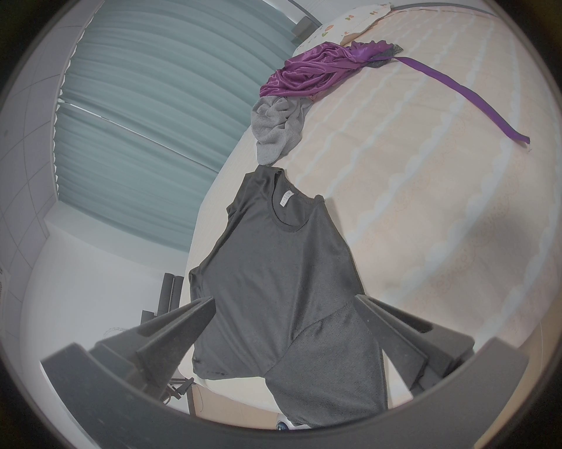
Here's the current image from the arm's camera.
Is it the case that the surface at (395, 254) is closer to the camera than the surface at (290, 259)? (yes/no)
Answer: Yes
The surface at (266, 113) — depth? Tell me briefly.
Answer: 0.325 meters, roughly.
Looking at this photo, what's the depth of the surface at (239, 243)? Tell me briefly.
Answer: Roughly 0.374 meters.
